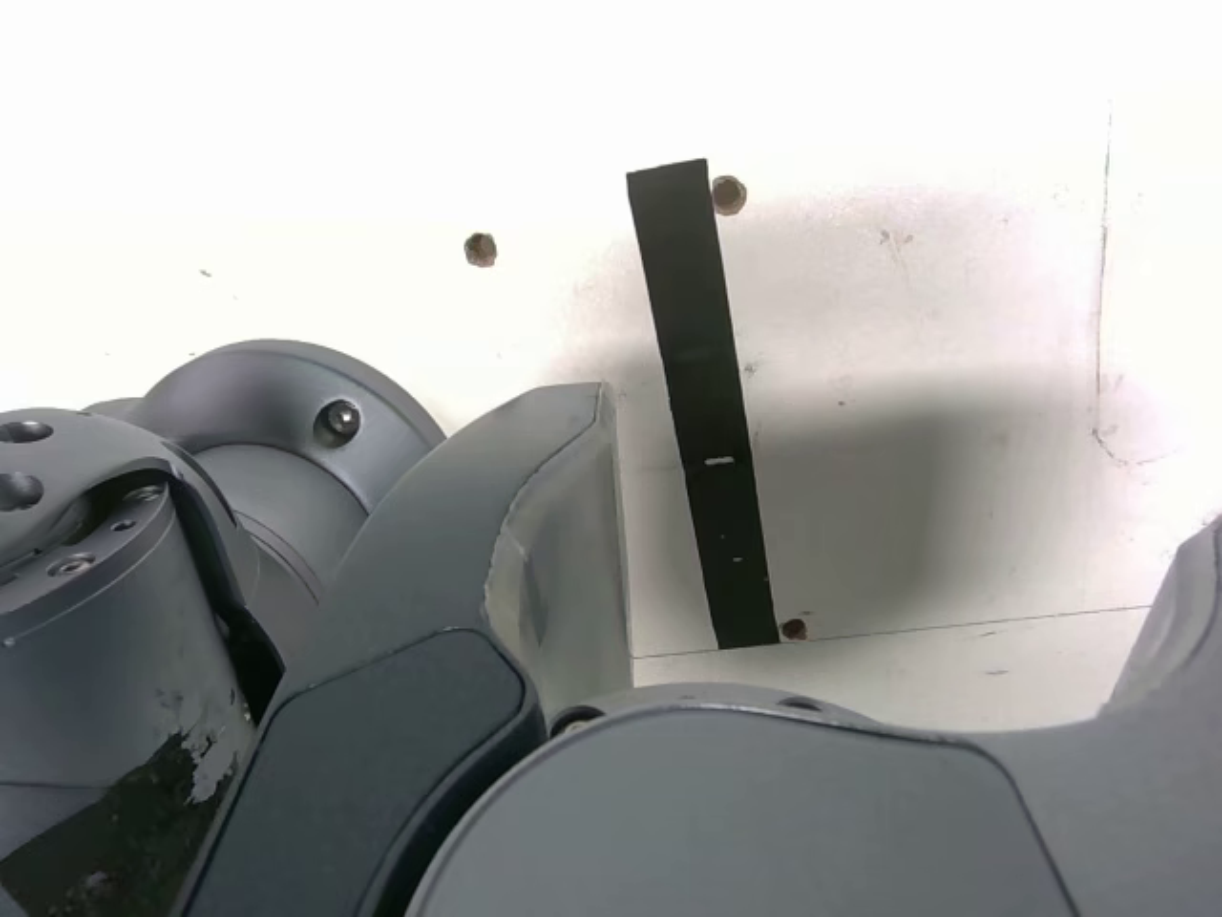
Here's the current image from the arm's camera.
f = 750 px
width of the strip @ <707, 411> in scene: 1.9 cm
